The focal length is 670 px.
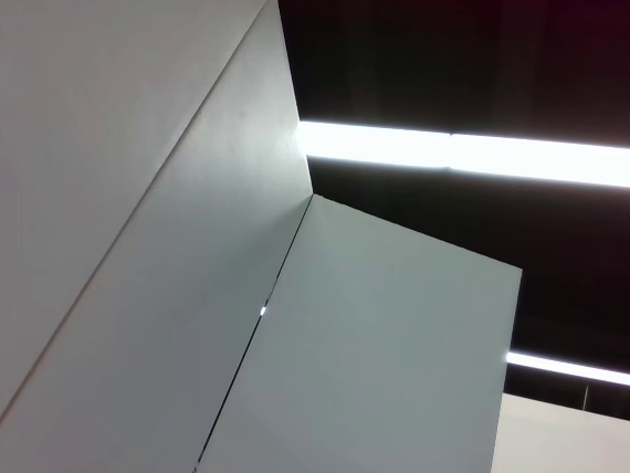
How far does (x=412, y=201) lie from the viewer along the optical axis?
4.10 metres

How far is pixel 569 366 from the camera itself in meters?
4.87

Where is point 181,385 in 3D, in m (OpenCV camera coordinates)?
(-0.174, 0.194, 0.876)

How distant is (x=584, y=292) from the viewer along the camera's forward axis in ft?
13.93

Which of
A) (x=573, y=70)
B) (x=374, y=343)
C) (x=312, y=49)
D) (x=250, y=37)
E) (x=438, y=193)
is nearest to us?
(x=250, y=37)

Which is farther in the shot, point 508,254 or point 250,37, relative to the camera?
point 508,254

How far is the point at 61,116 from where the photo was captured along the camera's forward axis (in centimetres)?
59.2

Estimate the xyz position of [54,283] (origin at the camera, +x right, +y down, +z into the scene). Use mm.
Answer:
(-236, 43, 611)

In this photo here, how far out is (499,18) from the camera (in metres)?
3.01

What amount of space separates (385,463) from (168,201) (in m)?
0.50

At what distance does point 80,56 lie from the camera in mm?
604

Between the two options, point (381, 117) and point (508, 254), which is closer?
point (381, 117)

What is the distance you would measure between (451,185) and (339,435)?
3024 mm

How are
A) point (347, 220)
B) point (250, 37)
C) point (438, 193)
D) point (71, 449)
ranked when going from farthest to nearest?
1. point (438, 193)
2. point (347, 220)
3. point (250, 37)
4. point (71, 449)

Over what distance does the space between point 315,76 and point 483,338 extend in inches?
109.45

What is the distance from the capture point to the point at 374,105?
12.067 feet

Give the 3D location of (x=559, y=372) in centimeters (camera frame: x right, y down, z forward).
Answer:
(182.3, 102.1, 506.7)

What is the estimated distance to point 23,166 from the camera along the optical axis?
557 mm

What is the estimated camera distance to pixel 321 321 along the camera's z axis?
1112mm

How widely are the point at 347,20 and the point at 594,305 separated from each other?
2413mm

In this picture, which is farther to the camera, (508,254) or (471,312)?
(508,254)

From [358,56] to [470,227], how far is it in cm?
129.3

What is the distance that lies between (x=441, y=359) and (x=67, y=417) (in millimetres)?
619
